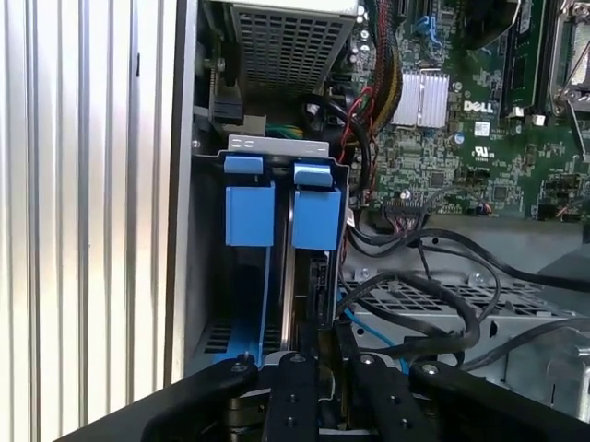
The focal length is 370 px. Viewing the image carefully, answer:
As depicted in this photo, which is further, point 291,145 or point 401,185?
point 401,185

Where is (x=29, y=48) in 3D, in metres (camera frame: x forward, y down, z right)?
(0.287, -0.141, -0.210)

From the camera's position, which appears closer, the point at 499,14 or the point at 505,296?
the point at 499,14

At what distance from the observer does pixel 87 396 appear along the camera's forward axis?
0.310 metres

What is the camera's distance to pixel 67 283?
0.993ft

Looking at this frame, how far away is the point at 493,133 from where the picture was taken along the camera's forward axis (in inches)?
12.11

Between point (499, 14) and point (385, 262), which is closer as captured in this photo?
point (499, 14)

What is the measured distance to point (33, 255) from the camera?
298 mm

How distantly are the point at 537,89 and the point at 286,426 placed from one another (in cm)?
34.1

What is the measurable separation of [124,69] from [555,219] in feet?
1.283

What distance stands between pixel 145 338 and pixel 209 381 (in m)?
0.245

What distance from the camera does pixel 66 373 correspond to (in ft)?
1.007

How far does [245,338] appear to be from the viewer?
225 mm

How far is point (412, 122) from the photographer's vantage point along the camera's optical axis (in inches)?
11.57

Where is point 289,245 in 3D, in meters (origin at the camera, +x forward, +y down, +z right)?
(0.168, 0.009, -0.002)

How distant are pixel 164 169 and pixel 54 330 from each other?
16.3 cm

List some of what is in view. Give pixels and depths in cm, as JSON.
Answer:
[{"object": "disk", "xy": [288, 276], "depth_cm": 16.9}]

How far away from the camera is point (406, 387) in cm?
9.4
